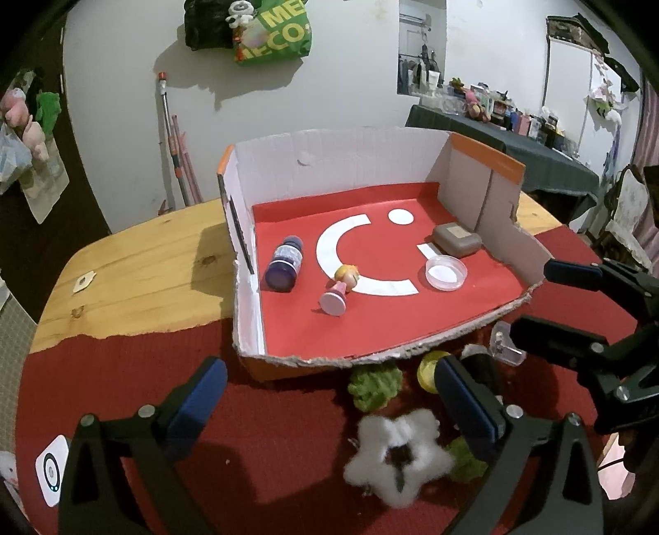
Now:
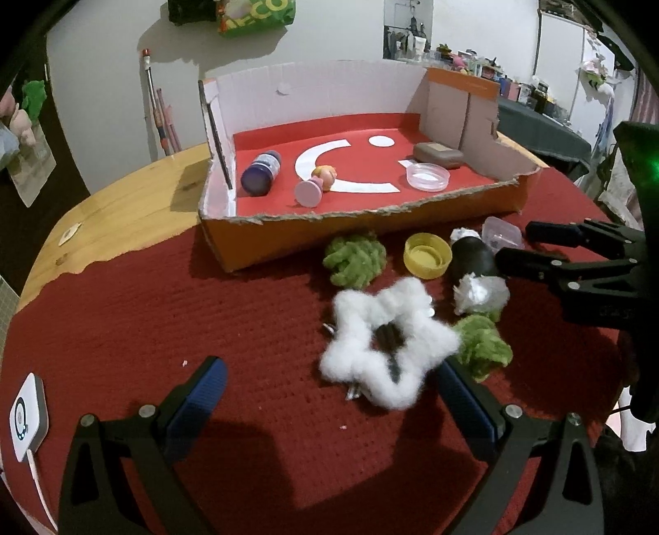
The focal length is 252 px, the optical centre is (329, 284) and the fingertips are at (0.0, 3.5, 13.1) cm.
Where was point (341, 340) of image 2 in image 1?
[361, 457]
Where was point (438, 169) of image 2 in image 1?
[457, 263]
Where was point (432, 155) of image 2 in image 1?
[451, 243]
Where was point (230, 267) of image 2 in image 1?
[261, 378]
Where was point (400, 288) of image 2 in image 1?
[414, 419]
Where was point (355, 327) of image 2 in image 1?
[373, 448]
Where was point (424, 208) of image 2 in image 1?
[441, 341]
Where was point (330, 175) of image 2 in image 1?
[353, 278]
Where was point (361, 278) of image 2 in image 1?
[380, 405]
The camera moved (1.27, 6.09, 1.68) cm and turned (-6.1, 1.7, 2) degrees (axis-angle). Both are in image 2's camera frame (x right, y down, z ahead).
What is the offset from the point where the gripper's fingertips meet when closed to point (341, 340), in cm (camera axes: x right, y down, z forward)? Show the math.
Same point in image 1: (361, 457)
Lens distortion: too large to triangulate
Depth by eye ≈ 11.4 cm
Right of the camera = (x − centre x) × depth / focal length = (341 − 329) × 11.4 / 252 = 0.5 cm
Down from the camera = (y − centre y) × depth / focal length = (340 − 284) × 11.4 / 252 = 2.5 cm
Offset = (right, down, depth) − fingertips = (0.5, 2.5, 11.4) − (0.0, 3.5, 13.1) = (0.5, -1.0, -1.7) cm
Would closing now pinch that exact spot? maybe
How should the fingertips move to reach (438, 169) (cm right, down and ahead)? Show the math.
Same point in image 1: (457, 263)
Lens distortion: too large to triangulate
Depth by eye ≈ 19.8 cm
Right of the camera ≈ 10.0 cm
Down from the camera ≈ -10.6 cm
Offset = (right, down, depth) − fingertips = (10.0, -10.6, 19.8) − (0.0, 3.5, 13.1) = (10.0, -14.1, 6.7) cm
Would closing now pinch that exact spot? no
